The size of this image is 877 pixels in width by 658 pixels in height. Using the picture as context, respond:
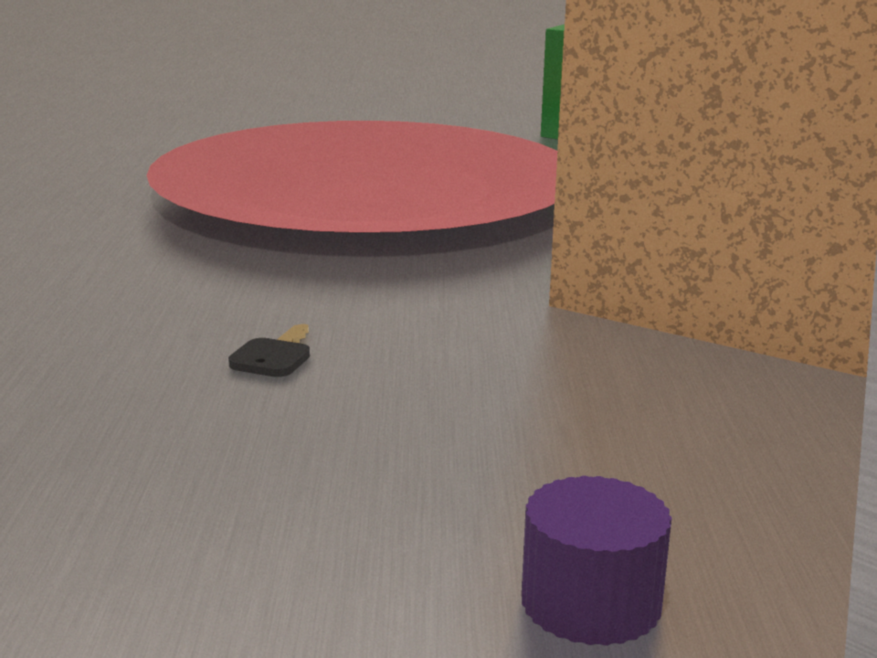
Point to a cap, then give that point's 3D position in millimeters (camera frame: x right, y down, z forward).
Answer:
(595, 559), at (41, 60, 310)

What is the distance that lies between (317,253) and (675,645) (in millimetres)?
348

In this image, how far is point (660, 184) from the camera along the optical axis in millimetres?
506

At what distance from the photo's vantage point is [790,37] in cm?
45.8

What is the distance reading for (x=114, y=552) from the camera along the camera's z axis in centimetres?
35.7

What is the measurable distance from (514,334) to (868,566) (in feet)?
1.031

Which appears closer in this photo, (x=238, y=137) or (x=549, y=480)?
(x=549, y=480)

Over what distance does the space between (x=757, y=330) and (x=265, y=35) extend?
0.926 m

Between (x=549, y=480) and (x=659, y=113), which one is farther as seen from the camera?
(x=659, y=113)

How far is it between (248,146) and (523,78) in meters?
0.387

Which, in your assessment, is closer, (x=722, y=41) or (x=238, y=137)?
(x=722, y=41)

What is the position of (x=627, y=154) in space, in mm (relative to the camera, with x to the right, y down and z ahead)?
(81, -75, 509)

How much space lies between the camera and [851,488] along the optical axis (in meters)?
0.401

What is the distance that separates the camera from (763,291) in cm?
49.7

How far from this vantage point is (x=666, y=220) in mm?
509

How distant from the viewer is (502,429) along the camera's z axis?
0.436m

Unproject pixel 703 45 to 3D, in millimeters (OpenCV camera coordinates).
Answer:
(107, -114, 477)

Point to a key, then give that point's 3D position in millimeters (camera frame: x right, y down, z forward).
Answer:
(272,354), at (-68, 10, 488)

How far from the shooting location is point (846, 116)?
1.498 ft
